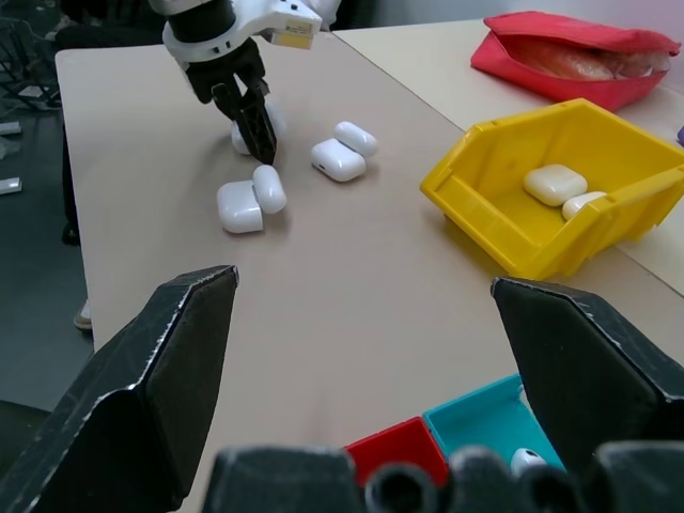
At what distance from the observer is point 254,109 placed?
14.25 inches

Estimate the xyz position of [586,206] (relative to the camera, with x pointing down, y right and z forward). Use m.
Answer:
(-0.030, 0.154, 0.262)

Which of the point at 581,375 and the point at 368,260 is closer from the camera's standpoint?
the point at 581,375

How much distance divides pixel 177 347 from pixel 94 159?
0.38m

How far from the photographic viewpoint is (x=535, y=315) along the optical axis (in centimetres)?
8.4

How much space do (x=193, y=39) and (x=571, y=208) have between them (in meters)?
0.33

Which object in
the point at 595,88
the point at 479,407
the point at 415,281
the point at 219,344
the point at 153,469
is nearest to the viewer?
the point at 153,469

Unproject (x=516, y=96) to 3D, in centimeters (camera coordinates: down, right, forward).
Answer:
(-20.8, 23.4, 55.2)

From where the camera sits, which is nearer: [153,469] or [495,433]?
[153,469]

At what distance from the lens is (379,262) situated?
312mm

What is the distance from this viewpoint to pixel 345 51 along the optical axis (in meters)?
0.62

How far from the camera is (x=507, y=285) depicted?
96 millimetres

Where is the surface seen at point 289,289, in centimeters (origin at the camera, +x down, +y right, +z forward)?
(2.3, -3.3, 28.7)

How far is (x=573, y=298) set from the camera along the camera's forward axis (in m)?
0.07

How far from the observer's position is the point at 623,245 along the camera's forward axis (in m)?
0.35

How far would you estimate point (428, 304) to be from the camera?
288 mm

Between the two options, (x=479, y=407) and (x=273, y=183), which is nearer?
(x=479, y=407)

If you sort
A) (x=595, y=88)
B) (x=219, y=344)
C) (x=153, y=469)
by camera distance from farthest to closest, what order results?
(x=595, y=88) → (x=219, y=344) → (x=153, y=469)

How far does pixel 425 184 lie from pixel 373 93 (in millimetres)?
236

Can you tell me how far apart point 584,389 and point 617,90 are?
1.976ft

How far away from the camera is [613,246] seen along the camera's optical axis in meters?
0.35

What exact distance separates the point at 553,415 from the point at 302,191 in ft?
1.01

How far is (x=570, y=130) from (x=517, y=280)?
1.182 ft
